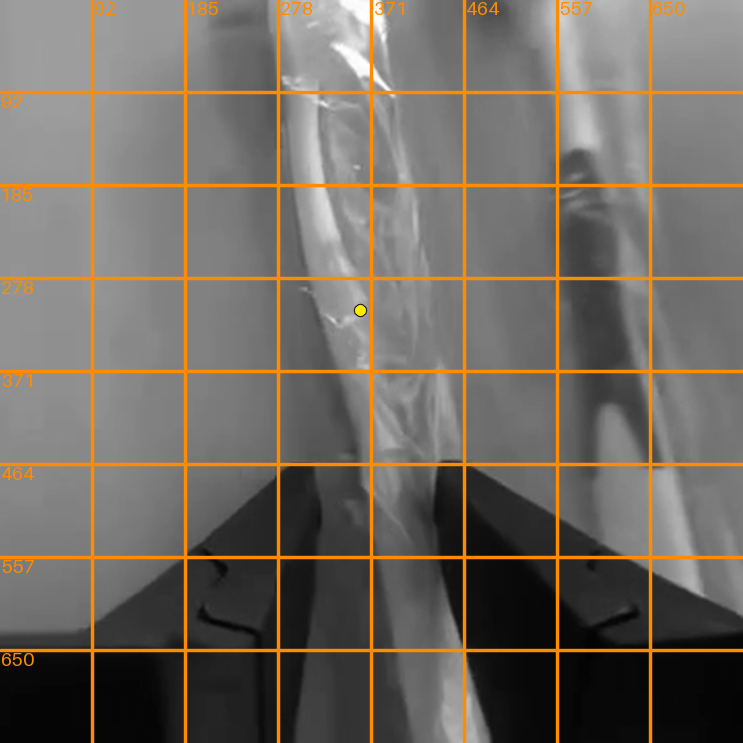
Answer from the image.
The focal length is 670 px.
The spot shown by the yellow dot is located 2.9 cm from the end effector's fingertips.
